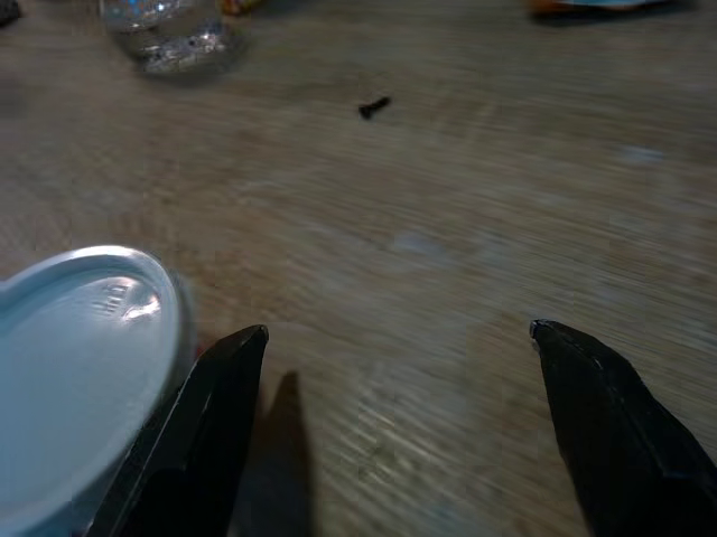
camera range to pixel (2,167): 0.24 m
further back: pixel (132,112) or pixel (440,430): Pixel (132,112)
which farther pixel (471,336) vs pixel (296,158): Pixel (296,158)
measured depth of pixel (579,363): 0.09 m
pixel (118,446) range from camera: 0.09 m
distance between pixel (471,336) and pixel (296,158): 0.11 m
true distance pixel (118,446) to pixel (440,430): 0.07 m
